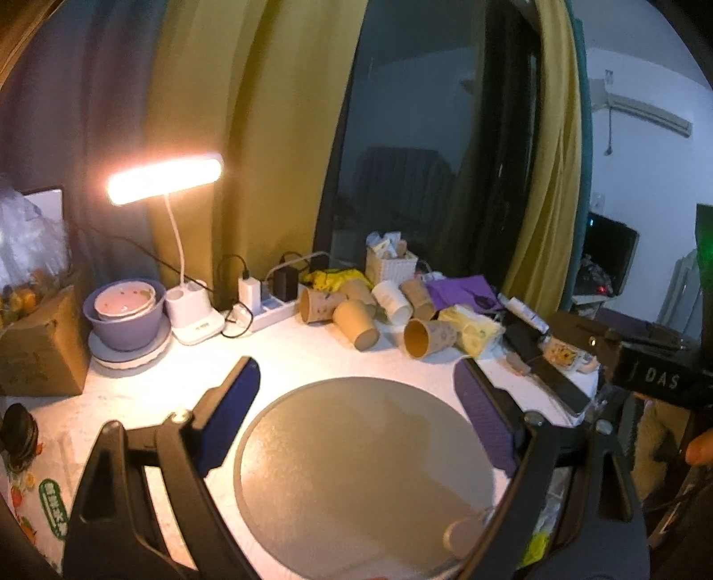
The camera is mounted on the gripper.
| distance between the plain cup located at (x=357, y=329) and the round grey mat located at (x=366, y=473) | 25.4 centimeters |
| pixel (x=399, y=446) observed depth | 30.1 centimeters |
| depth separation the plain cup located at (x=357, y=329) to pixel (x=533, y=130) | 38.1 centimeters |
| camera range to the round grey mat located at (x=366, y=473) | 26.1 centimeters |
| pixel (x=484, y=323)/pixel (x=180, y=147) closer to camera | Pixel (x=180, y=147) |
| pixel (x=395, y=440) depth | 31.0 centimeters |
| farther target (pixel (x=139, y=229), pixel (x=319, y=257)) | Pixel (x=319, y=257) |
